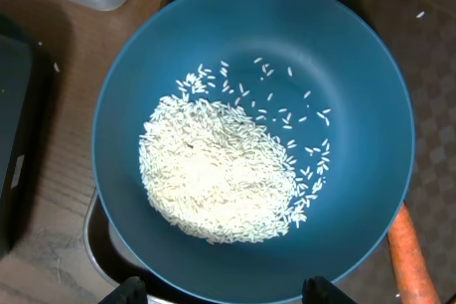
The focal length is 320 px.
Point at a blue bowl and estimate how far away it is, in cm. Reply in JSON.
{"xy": [308, 35], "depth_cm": 21.4}
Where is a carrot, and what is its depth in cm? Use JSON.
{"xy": [420, 301], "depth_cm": 25.0}
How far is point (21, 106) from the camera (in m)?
0.19
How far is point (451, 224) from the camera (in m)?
0.27
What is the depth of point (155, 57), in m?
0.20
